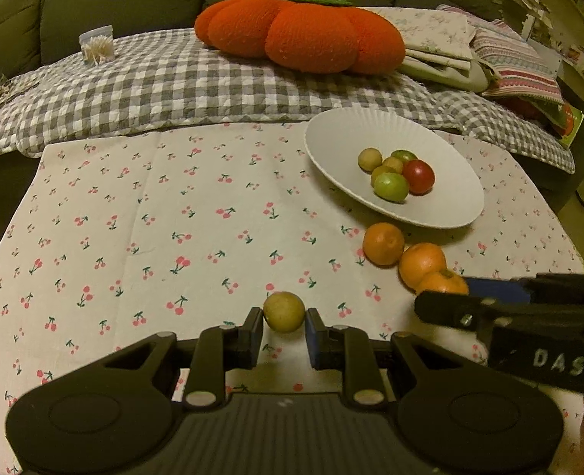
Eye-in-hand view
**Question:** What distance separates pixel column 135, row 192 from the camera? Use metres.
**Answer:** Around 0.262 metres.

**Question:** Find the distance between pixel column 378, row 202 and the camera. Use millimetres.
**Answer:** Around 257 millimetres.

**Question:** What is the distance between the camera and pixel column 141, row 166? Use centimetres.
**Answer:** Around 28.8 centimetres.

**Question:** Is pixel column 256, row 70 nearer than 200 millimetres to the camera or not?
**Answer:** Nope.

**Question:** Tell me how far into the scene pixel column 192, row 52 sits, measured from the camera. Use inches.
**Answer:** Around 15.2 inches.

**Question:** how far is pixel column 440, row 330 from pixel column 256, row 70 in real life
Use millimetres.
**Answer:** Around 391 millimetres.

